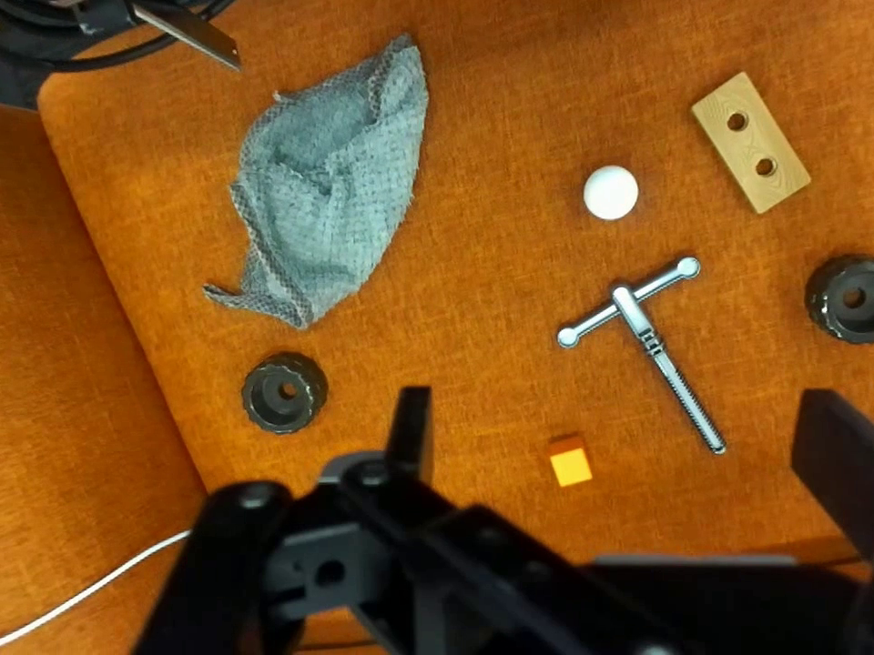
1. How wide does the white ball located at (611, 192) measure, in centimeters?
3.7 centimeters
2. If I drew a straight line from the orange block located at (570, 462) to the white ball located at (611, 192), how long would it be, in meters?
0.199 meters
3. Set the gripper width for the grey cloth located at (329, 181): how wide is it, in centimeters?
12.6 centimeters
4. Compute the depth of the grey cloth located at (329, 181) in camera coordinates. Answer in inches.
18.3 inches
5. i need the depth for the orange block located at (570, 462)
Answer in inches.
19.5 inches
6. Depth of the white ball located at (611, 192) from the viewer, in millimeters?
435 millimeters
